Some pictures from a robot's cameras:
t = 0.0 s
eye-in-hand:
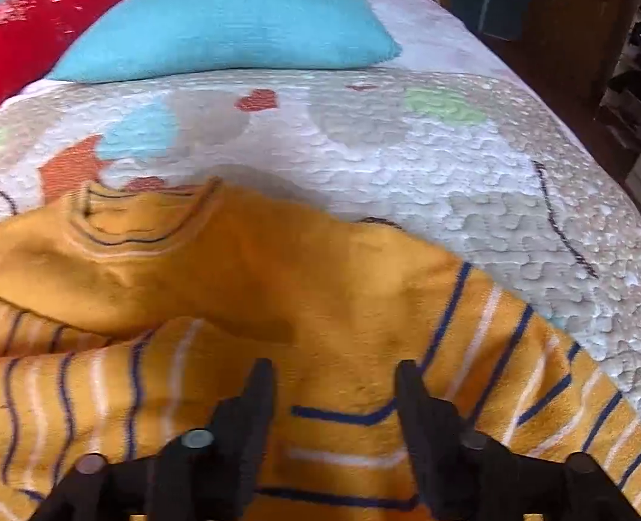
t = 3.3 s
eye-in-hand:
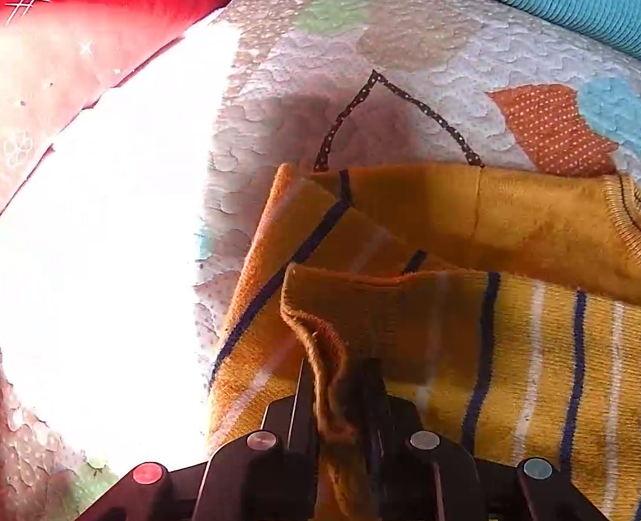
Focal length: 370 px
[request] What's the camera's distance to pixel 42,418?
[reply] I'd say 6.0 in.
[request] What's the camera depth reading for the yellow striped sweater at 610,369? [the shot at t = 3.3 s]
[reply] Maybe 4.1 in.
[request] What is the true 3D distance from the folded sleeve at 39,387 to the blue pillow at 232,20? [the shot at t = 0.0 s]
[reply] Looks like 15.3 in.
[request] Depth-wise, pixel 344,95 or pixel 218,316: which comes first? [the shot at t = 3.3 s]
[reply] Pixel 218,316 is the nearer one.
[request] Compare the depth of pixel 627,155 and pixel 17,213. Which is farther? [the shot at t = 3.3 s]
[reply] Pixel 17,213 is the more distant one.
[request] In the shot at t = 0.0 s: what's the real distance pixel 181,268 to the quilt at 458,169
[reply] ~8.9 in
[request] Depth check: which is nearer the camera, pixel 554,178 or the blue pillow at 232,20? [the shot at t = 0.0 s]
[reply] Pixel 554,178, it seems.
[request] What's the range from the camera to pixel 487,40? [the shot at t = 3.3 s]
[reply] About 9.5 in from the camera.
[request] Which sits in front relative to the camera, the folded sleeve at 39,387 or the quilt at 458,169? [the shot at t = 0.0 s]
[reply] The nearer one is the folded sleeve.
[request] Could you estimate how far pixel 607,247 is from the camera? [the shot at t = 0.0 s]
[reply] 9.3 in from the camera.
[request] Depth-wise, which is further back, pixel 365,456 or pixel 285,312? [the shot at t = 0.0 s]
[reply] It's pixel 285,312.
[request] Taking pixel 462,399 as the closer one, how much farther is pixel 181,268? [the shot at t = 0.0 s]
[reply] 1.8 in farther.
